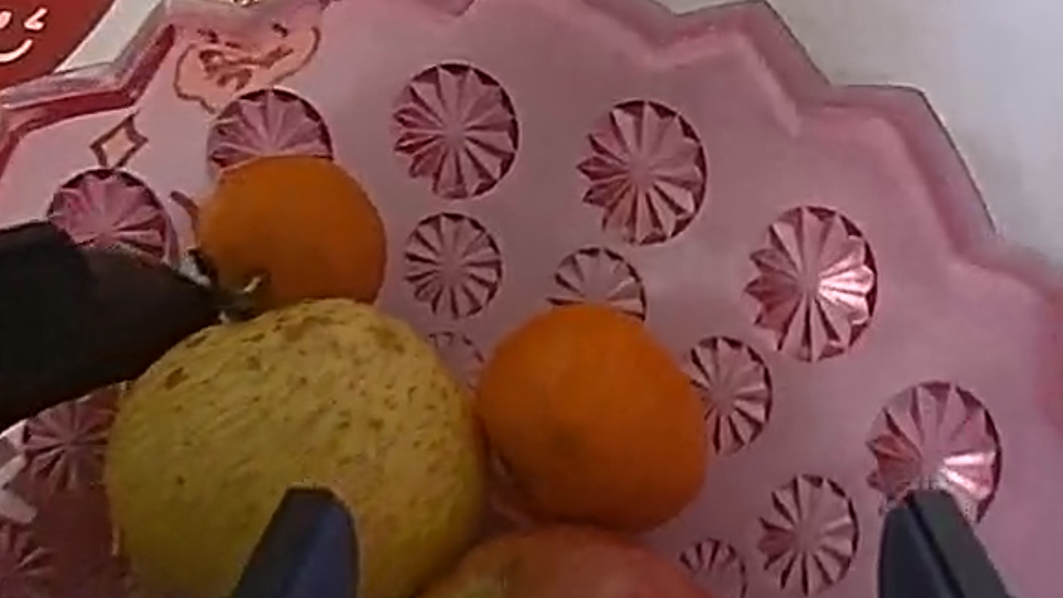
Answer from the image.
relative to the yellow fruit near (331, 392), is the stemless round orange mandarin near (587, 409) left or right in the picture? Answer: Right
Is the stemless round orange mandarin too wide for fingers limited to a 2 cm opening? Answer: Yes
